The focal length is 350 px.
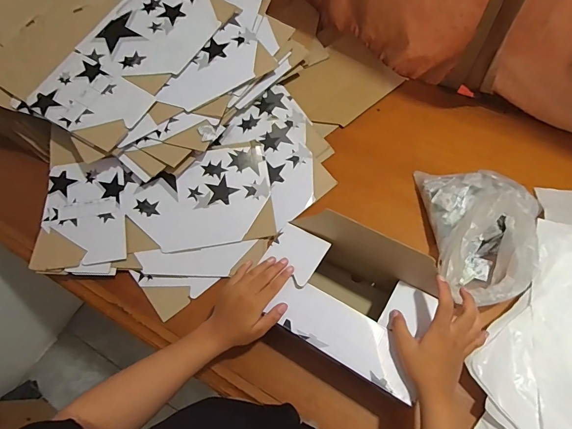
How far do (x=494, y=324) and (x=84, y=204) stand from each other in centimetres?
75.1

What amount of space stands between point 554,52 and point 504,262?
39.8cm

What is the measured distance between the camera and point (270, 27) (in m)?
0.769

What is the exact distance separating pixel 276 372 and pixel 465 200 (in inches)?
17.25

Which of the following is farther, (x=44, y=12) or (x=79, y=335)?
(x=79, y=335)

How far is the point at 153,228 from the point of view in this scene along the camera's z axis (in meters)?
0.668

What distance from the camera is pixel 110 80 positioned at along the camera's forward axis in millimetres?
681

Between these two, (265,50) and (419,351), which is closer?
(419,351)

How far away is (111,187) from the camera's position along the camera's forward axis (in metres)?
0.682

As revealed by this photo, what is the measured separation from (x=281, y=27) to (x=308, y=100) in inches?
6.65

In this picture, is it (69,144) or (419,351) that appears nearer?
(419,351)

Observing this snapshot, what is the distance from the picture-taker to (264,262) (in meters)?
0.538

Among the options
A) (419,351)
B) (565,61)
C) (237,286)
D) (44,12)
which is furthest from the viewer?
(44,12)

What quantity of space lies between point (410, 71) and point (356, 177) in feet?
1.110

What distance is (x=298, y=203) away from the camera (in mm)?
693

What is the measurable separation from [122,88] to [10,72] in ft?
0.836

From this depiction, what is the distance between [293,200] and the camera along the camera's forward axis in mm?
693

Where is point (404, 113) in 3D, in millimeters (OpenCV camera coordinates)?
(265, -226, 787)

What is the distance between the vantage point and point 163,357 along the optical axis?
45.3 cm

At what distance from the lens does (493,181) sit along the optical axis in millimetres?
613

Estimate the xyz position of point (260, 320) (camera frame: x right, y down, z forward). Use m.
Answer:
(-0.036, 0.151, 0.502)

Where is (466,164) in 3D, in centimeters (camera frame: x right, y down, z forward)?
(36.5, -10.1, 71.1)

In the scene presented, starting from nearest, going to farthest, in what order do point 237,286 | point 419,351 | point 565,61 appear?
point 419,351
point 237,286
point 565,61
